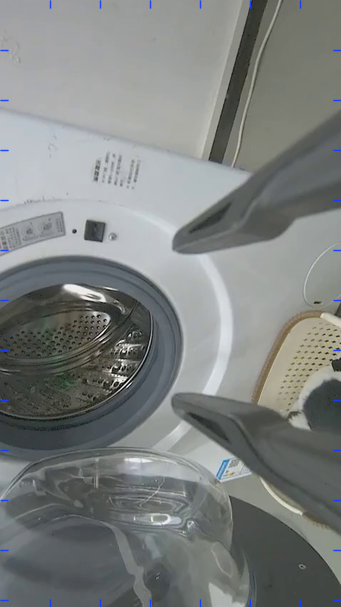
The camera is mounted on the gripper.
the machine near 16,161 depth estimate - 32 centimetres
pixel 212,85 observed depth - 89 centimetres
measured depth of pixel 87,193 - 36 centimetres
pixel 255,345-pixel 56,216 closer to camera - pixel 56,216
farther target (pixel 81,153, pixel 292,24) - pixel 292,24
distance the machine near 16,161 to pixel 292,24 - 77 centimetres
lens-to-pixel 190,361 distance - 55 centimetres
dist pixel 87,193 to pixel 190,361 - 30 centimetres
